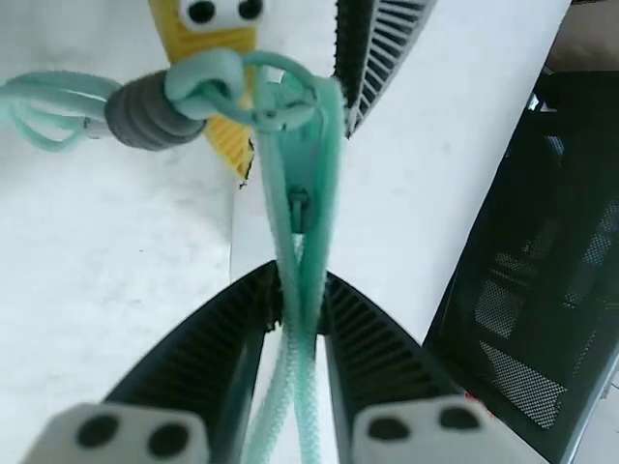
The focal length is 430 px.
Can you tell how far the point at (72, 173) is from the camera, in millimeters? 229 mm
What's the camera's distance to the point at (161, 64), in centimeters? 24.0 cm
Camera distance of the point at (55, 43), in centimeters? 20.7 cm
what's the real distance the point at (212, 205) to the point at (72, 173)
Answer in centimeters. 8.4 cm
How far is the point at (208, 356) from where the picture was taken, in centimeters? 10.0 cm
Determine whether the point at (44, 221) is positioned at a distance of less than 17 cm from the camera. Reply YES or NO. NO
